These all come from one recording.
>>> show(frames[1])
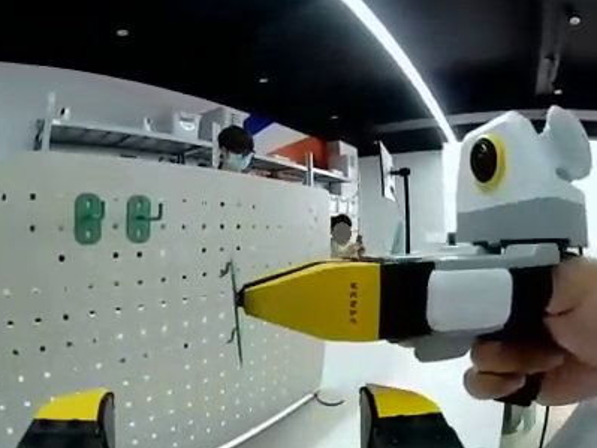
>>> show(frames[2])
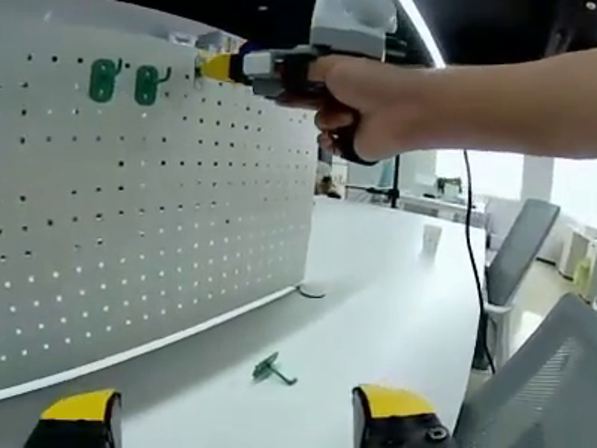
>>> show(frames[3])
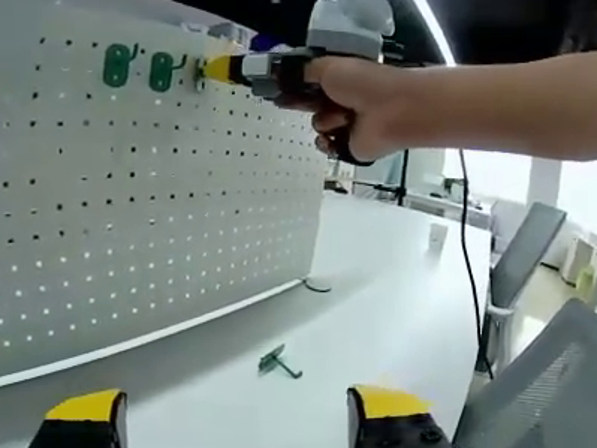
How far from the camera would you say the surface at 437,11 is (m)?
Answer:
It's 2.78 m away.
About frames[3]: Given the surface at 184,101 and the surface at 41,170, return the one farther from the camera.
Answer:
I'd go with the surface at 184,101.
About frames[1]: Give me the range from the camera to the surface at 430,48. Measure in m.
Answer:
Maybe 2.85 m.
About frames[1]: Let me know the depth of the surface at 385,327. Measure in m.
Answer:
The surface at 385,327 sits about 0.10 m away.
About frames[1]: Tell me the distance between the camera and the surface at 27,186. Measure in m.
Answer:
0.18 m or so.
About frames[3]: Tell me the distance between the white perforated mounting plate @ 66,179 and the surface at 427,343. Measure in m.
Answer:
0.52 m
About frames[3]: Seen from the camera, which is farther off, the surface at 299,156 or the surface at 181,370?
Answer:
The farther one is the surface at 299,156.
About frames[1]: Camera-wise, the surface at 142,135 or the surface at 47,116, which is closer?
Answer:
The surface at 47,116, I think.
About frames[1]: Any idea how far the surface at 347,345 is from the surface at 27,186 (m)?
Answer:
They're about 0.79 m apart.
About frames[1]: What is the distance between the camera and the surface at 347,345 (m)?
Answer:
It's roughly 0.80 m from the lens.
